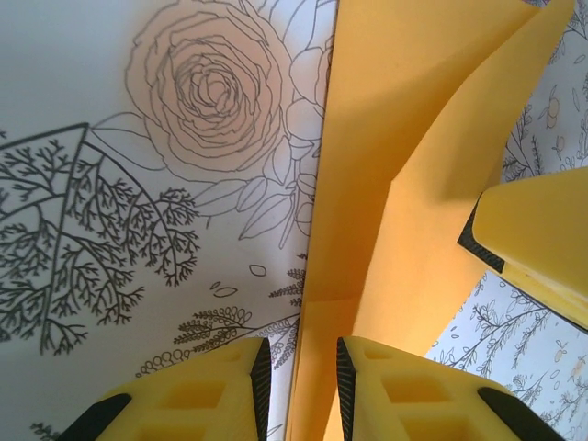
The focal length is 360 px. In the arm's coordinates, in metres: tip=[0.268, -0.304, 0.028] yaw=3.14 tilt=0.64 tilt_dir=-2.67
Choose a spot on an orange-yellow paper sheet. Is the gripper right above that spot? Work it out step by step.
Orange-yellow paper sheet: at (434, 78)
Going straight down, the gripper lands at: (279, 332)
Offset right in the image ≈ 0.055 m
Offset up in the image ≈ 0.074 m
Image right, in the arm's axes = (cos(yaw), sin(yaw)) = (cos(3.14), sin(3.14)) = (-1.000, 0.002)
Image up, in the arm's axes = (-sin(yaw), cos(yaw)) = (-0.002, -1.000)
Move = offset right × image right + offset up × image up = 0.055 × (-1.000, 0.002) + 0.074 × (-0.002, -1.000) = (-0.055, -0.074) m
Goal = tip + move = (0.268, -0.304) + (-0.055, -0.074) = (0.213, -0.378) m
Distance to move = √((-0.055)² + (-0.074)²) = 0.092 m
Lined up (within 0.02 m)? 0.092 ≥ 0.02, so no
